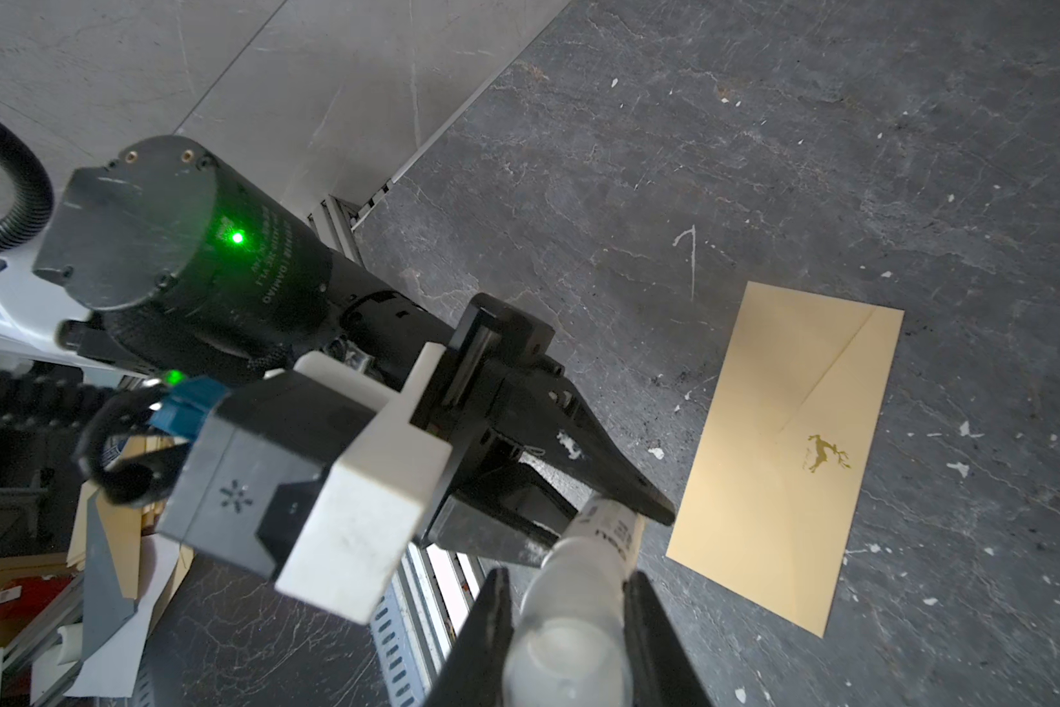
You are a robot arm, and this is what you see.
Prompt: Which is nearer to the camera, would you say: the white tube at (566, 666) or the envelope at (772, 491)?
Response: white tube

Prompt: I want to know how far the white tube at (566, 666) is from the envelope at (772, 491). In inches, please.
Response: 11.6

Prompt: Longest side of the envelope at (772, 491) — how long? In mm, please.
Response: 219

